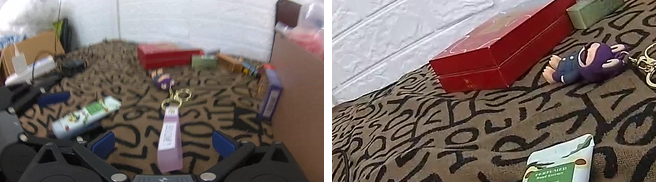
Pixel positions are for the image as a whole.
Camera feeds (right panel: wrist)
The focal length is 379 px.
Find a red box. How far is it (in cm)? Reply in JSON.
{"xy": [505, 47], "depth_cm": 30.2}
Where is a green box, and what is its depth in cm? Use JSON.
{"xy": [592, 5], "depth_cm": 35.0}
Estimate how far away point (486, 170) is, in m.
0.21
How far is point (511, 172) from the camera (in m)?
0.20
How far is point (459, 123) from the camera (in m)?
0.29
